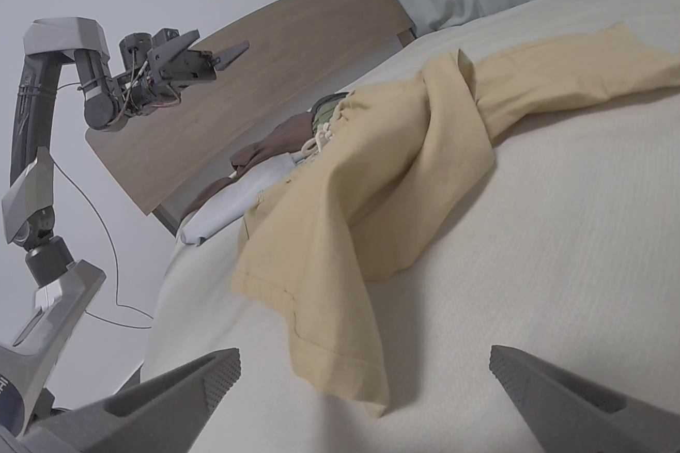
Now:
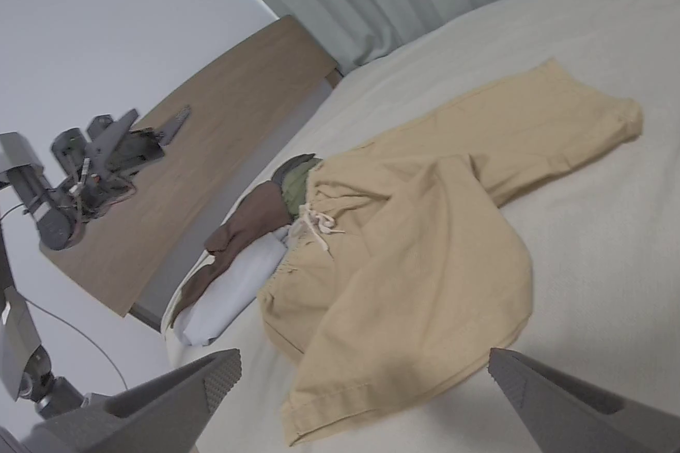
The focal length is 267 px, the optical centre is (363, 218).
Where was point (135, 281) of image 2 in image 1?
[165, 185]
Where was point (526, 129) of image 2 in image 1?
[571, 72]
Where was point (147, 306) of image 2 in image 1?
[169, 209]
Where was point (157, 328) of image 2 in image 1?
[173, 232]
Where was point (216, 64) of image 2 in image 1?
[289, 0]
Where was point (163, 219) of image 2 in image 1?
[205, 134]
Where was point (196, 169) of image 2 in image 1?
[248, 94]
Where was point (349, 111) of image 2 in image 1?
[407, 63]
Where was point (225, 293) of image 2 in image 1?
[228, 198]
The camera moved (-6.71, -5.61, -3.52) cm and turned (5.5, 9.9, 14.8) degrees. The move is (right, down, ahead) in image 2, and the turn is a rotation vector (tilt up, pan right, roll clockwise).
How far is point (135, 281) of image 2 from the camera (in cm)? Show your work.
Match in image 1: (165, 185)
Lens distortion: too large to triangulate
Depth by eye ≈ 71.5 cm
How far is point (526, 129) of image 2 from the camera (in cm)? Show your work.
Match in image 1: (571, 72)
Lens distortion: too large to triangulate
Depth by eye ≈ 26.9 cm
